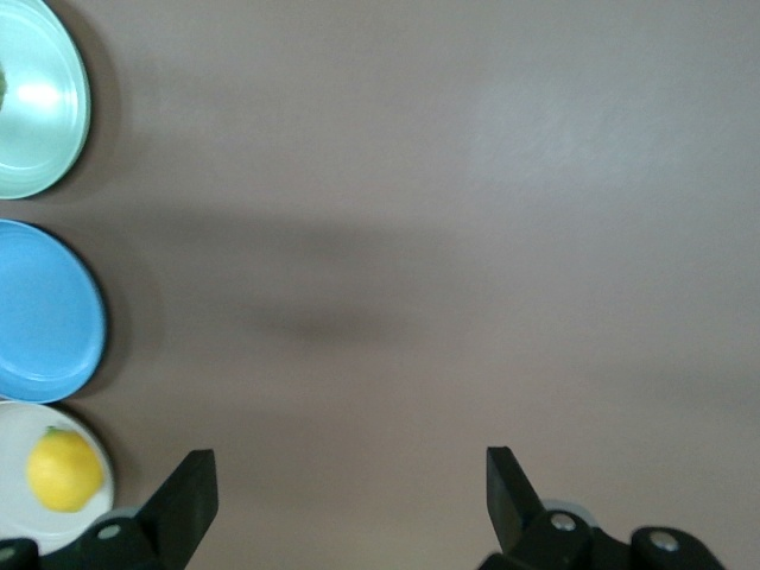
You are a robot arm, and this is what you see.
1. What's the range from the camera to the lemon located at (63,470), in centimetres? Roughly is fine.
Roughly 47 centimetres
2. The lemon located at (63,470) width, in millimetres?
Roughly 79 millimetres
